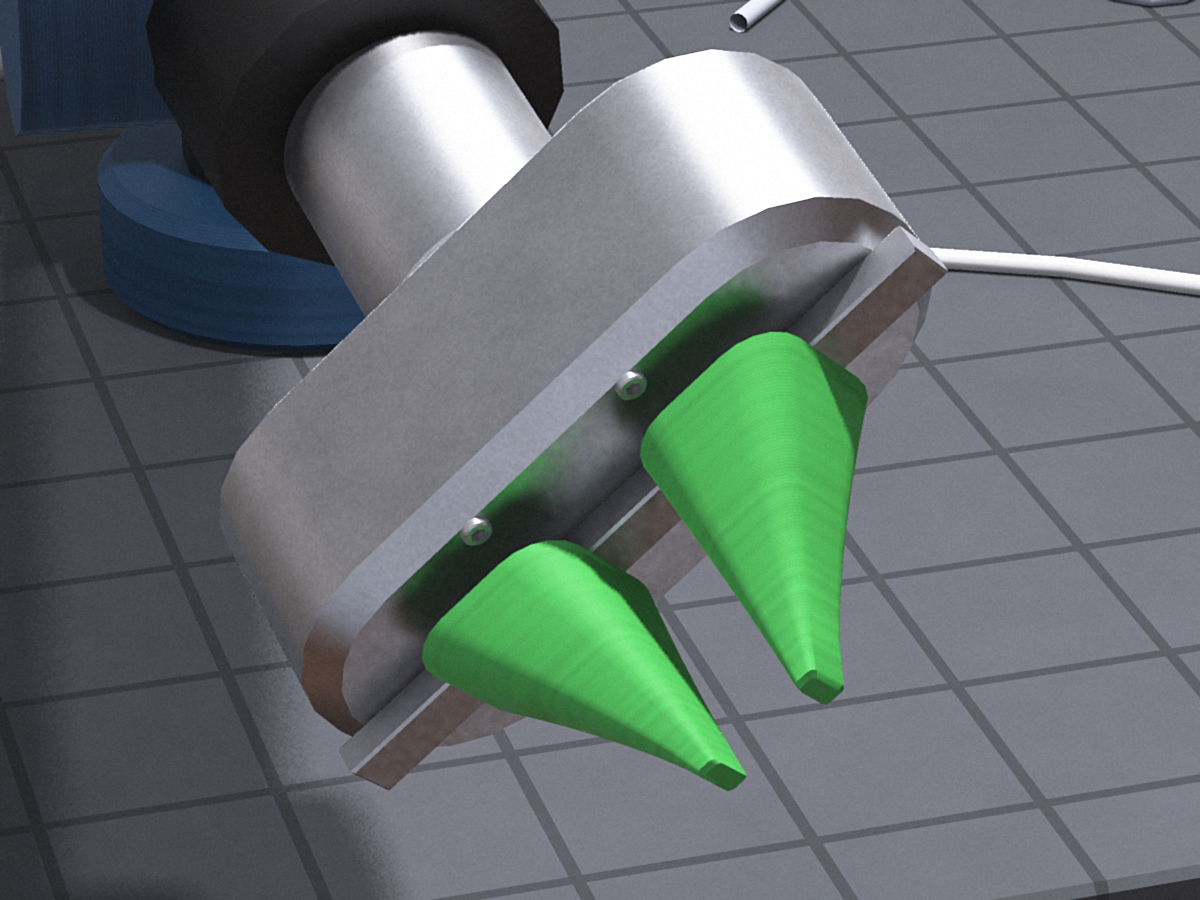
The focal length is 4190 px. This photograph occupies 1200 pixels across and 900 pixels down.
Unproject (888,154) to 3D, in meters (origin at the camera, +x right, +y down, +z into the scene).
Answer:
(0.084, -0.086, 1.226)

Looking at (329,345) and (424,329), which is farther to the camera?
(329,345)

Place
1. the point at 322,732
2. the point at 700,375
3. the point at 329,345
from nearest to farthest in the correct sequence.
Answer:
the point at 700,375 → the point at 322,732 → the point at 329,345

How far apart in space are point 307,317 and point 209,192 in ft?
0.150

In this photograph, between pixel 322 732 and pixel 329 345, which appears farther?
pixel 329 345

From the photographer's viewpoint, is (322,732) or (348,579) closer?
(348,579)

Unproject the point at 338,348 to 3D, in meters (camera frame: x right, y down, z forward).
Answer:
(-0.042, -0.016, 0.676)

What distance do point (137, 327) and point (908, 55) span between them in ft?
0.961

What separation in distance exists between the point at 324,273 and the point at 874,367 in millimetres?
442

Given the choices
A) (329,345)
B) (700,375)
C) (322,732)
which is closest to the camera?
(700,375)

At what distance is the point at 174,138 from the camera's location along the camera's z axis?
3.762 feet

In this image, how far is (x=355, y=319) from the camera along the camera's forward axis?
1102mm

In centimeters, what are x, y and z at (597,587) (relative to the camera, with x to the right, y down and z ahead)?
(0.0, 2.1, 65.1)

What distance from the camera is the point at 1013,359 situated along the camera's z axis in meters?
1.105

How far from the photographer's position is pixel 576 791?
0.914 meters

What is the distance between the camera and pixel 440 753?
3.045ft

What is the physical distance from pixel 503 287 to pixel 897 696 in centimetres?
31.4

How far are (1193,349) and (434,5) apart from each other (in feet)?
1.444

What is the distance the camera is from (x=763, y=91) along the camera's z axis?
662 millimetres

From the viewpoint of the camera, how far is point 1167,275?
1.140 m

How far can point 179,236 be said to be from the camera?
3.603 feet

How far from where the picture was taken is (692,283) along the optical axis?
640 millimetres

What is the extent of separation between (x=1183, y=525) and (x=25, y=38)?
389mm
